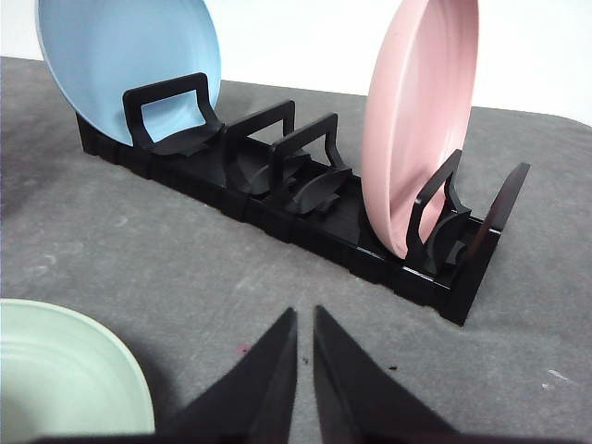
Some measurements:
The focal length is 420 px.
Input: Find the distance between the spot at (363, 243) and the camera. In cm, please. Return JSON.
Output: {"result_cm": 30.6}
Input: How far away does the spot at (164, 322) sit from the point where this was shot, in cm? Return JSON.
Output: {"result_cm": 26.2}
Input: The spot at (566, 362) vs the spot at (214, 225), which is nearer the lens? Return JSON.
Output: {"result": "spot at (566, 362)"}
Input: Report the depth value at the spot at (243, 331). In cm, please. Return JSON.
Output: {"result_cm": 26.2}
Input: I'm wondering how far the spot at (214, 225) is from the spot at (164, 322). In cm, please. Return JSON.
Output: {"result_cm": 10.8}
